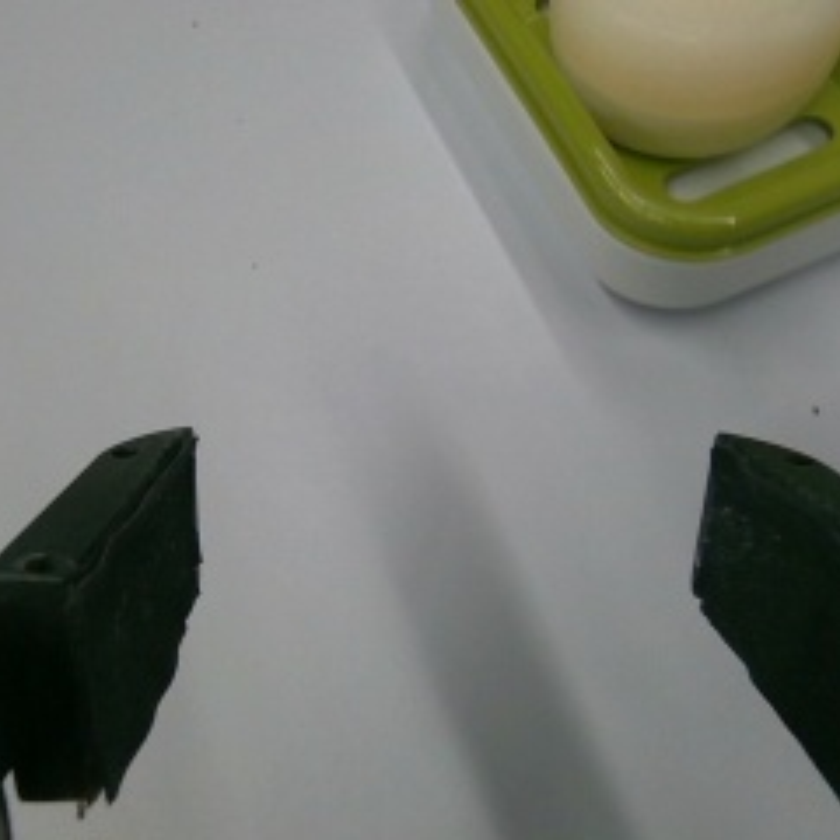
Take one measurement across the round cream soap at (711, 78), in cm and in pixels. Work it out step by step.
Physical size ≈ 5.3 cm
Endpoints: (568, 78), (824, 78)
Apparent size = 824 - 568 = 256 px
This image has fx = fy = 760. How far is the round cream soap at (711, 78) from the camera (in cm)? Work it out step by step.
Depth = focal length * physical size / apparent size = 760 * 5.3 / 256 = 15.7 cm
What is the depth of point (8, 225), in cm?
22.3
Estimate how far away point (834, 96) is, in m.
0.183
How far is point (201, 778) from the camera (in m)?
0.158
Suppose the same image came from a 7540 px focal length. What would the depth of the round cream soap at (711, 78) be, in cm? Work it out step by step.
Depth = focal length * physical size / apparent size = 7540 * 5.3 / 256 = 156.1 cm
